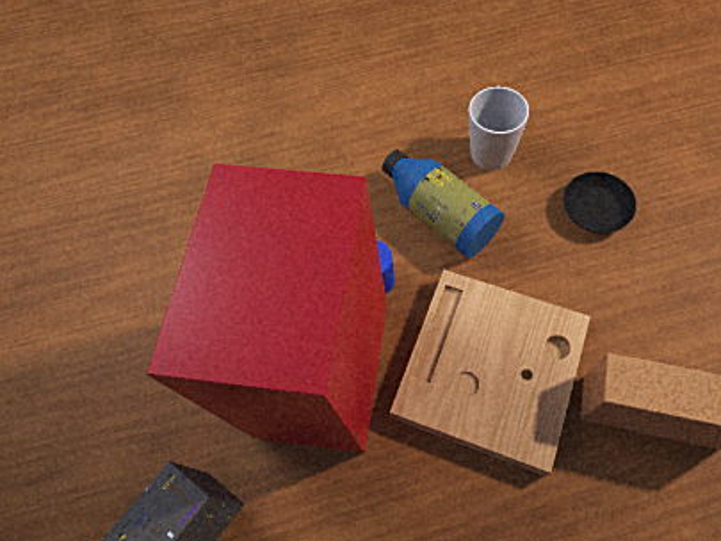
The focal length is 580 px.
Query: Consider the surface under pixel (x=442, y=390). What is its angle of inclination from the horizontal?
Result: 0°
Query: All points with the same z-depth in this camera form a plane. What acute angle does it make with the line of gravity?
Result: 64°
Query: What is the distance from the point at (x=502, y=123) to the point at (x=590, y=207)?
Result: 0.138 m
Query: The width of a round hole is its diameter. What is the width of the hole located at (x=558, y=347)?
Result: 0.024 m
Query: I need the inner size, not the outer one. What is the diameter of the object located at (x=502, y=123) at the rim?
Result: 0.059 m
